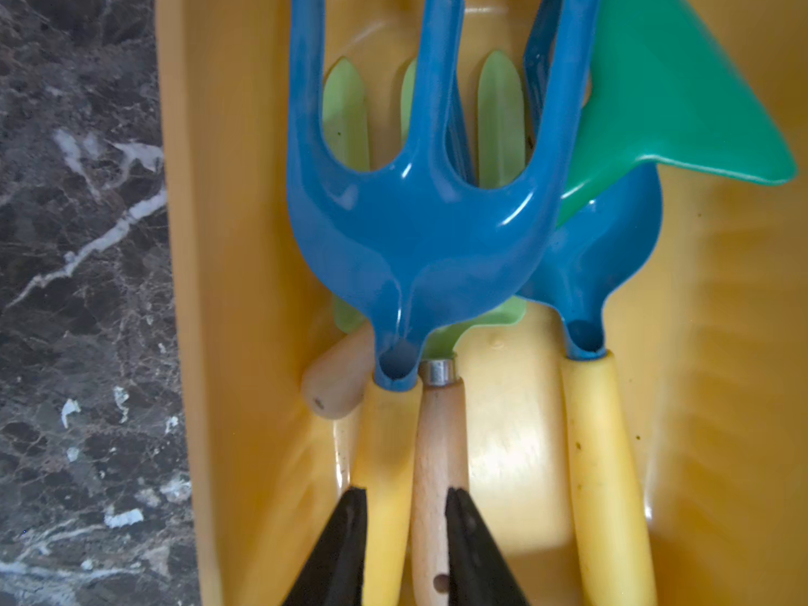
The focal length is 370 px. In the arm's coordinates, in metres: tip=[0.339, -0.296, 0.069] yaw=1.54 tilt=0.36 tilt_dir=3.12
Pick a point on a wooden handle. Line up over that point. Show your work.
Wooden handle: pixel (440, 471)
Going straight down, the gripper lands at: (405, 478)
Gap right in the picture ≈ 0.012 m
Gap up in the picture ≈ -0.006 m
Picture right, in the arm's axes = (cos(yaw), sin(yaw)) = (cos(1.54), sin(1.54)) = (0.031, 1.000)
Picture up, in the arm's axes = (-sin(yaw), cos(yaw)) = (-1.000, 0.031)
Move = gap right × picture right + gap up × picture up = 0.012 × (0.031, 1.000) + (-0.006) × (-1.000, 0.031) = (0.006, 0.012) m
Goal = tip + move = (0.339, -0.296) + (0.006, 0.012) = (0.345, -0.284) m
Distance to move = √(0.006² + 0.012²) = 0.013 m
Lined up already (within 0.02 m)? 0.013 < 0.02, so yes
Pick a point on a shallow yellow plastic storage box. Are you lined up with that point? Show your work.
Shallow yellow plastic storage box: pixel (774, 321)
Going straight down, the gripper lands at: (405, 478)
Gap right in the picture ≈ 0.111 m
Gap up in the picture ≈ 0.043 m
Picture right, in the arm's axes = (cos(yaw), sin(yaw)) = (cos(1.54), sin(1.54)) = (0.031, 1.000)
Picture up, in the arm's axes = (-sin(yaw), cos(yaw)) = (-1.000, 0.031)
Move = gap right × picture right + gap up × picture up = 0.111 × (0.031, 1.000) + 0.043 × (-1.000, 0.031) = (-0.040, 0.112) m
Goal = tip + move = (0.339, -0.296) + (-0.040, 0.112) = (0.299, -0.184) m
Distance to move = √((-0.040)² + 0.112²) = 0.119 m
Lined up (within 0.02 m)? 0.119 ≥ 0.02, so no
